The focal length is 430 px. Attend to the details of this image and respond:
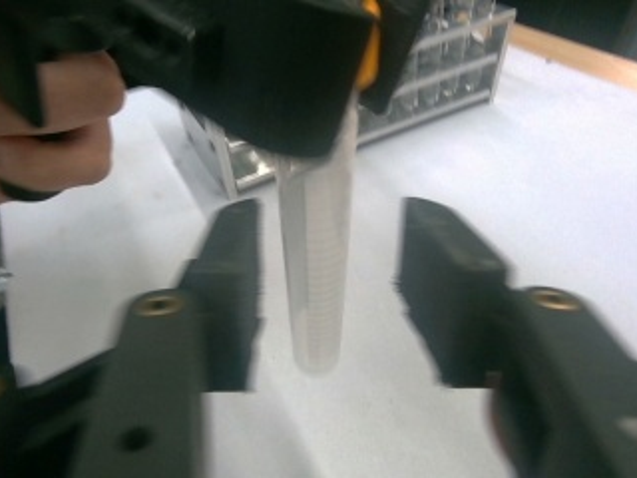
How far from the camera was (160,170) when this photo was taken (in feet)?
1.083

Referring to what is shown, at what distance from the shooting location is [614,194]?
284 millimetres

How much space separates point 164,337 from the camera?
6.4 centimetres

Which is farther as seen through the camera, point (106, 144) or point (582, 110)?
point (582, 110)

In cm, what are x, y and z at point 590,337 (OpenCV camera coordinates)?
(3.8, 1.4, 6.2)

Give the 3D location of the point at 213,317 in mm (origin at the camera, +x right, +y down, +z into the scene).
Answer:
(-19, 14, 79)

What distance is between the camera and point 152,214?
0.293 m

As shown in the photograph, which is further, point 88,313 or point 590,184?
point 590,184

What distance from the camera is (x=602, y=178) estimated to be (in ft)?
0.973

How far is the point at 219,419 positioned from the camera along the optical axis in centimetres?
19.0

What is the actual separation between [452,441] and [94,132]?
0.184m

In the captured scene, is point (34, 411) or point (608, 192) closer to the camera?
point (34, 411)

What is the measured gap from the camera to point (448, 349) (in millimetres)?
80

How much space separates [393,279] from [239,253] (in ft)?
0.559

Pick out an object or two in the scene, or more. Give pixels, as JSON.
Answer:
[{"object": "clear centrifuge tube", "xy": [317, 259]}]

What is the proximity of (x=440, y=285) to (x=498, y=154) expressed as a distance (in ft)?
0.893

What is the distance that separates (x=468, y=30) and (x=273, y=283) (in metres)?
0.233

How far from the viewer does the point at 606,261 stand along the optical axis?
245 millimetres
